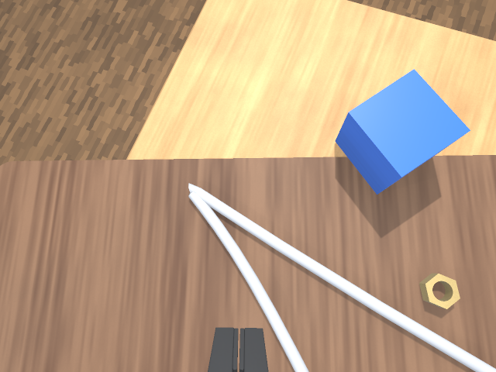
how much to move the arm left or right and up or down so it lines up with the block at column 398, row 131
3.1in to the right; 2.3in up.
how far away is the nut at column 449, row 288 from the camera in this shot
~7.3in.
How far from the camera would you say the block at column 398, row 131 is?
~6.7in.
need to line the fingers up with the nut at column 449, row 288, which way, left or right?
Right.
Which of the two, the spot at pixel column 421, row 271 or the spot at pixel column 235, row 284, is closer to the fingers of the gripper?
The spot at pixel column 235, row 284.
how far r the fingers from the spot at pixel column 268, row 251
~3.2in.
